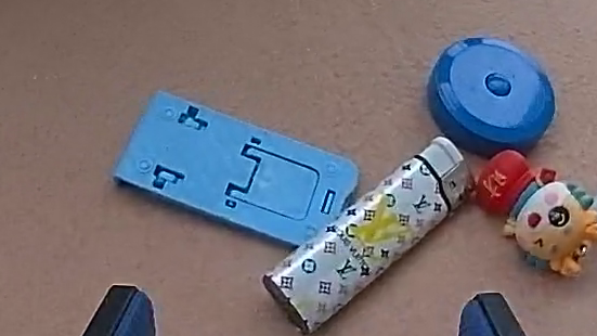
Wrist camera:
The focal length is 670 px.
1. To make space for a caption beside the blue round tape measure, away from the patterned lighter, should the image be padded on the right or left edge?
right
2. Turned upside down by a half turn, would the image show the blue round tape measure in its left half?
yes
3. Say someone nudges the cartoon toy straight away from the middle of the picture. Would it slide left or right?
right
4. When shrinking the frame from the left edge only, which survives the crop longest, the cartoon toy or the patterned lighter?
the cartoon toy
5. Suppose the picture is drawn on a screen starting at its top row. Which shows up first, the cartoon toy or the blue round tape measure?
the blue round tape measure
